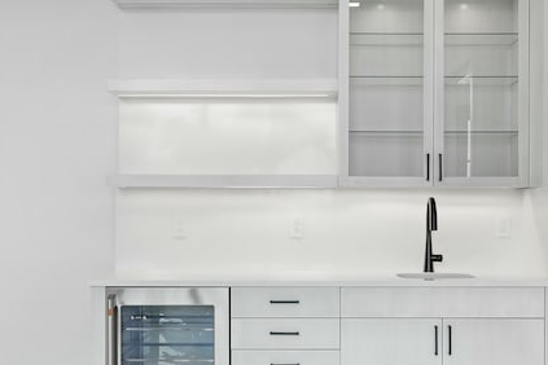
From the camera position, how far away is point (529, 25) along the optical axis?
142 inches

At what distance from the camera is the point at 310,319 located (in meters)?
3.34

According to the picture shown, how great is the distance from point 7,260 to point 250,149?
150 cm

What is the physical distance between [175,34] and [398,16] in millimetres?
1216

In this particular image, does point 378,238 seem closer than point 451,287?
No

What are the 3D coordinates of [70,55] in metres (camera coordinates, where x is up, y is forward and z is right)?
(0.71, 4.02, -1.14)

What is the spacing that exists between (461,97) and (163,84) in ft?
5.12

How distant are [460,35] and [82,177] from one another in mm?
2202

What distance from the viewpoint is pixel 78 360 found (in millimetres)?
3942

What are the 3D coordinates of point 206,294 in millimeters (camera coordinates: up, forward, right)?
(-536, 3352, -322)

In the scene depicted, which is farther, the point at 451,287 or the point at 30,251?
the point at 30,251

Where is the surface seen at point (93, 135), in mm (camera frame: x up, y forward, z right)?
(263, 3997, -1008)

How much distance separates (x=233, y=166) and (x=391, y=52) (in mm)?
1070

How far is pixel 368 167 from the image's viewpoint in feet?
12.0

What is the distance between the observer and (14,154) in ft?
13.2

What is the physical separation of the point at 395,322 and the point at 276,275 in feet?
2.34

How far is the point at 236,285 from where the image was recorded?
3340 mm

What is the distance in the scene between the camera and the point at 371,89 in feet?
12.1

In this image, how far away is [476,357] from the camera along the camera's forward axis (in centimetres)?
327

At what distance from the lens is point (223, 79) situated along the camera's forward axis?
12.6ft
